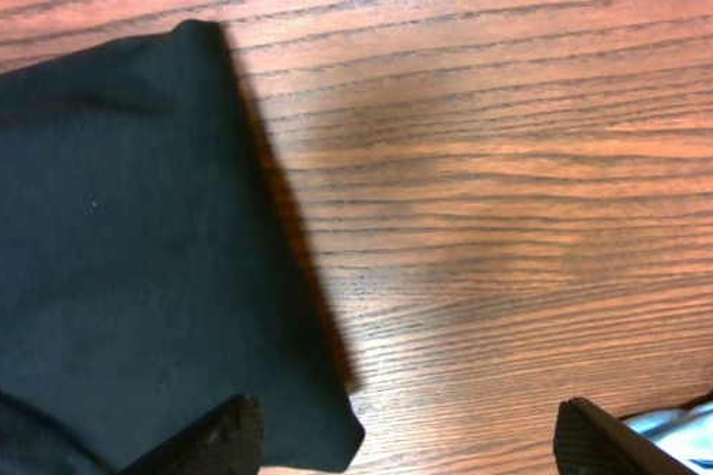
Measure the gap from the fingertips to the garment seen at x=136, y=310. Something like 0.143 m.
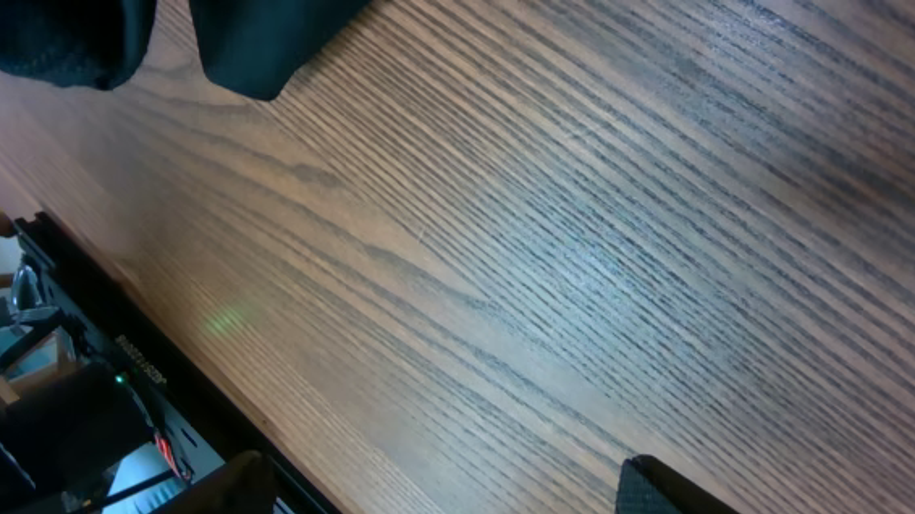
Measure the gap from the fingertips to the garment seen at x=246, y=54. Something like 0.159 m.
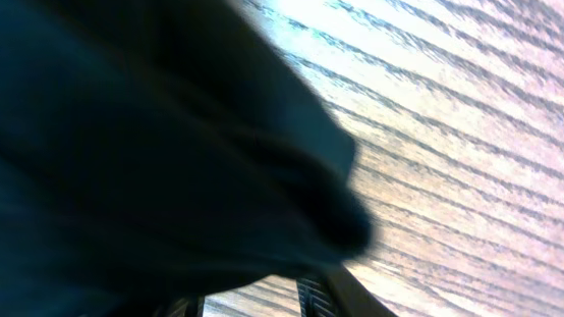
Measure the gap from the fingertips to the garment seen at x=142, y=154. Something like 0.042 m.
